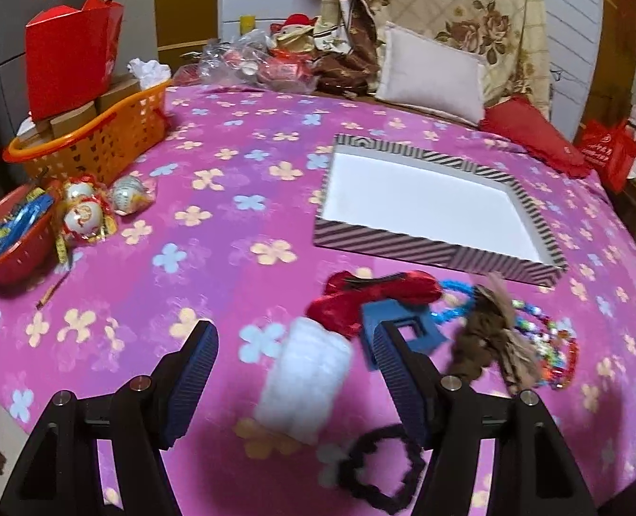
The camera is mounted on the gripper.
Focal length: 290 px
z offset point 409,116 from point 440,152 - 140 millimeters
camera range to point 240,239 - 301 millimeters
how much farther point 338,62 is than point 249,285 - 543 millimeters
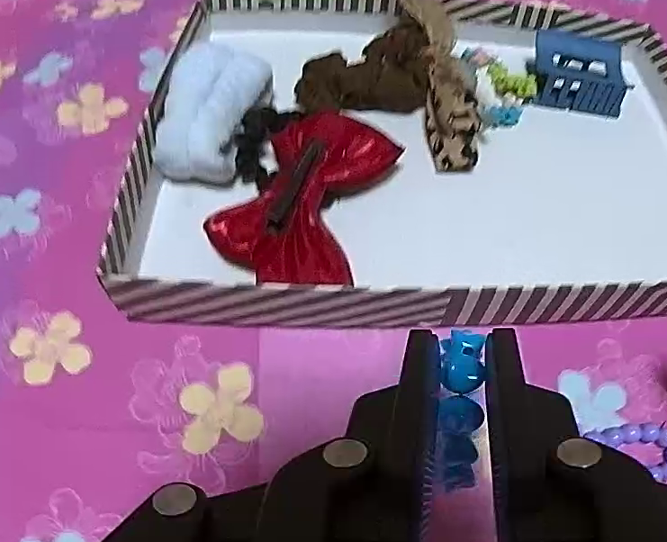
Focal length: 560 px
camera range to point 450,212 - 277 millimeters
how much farther point 165,424 is than point 545,420 - 135 millimeters
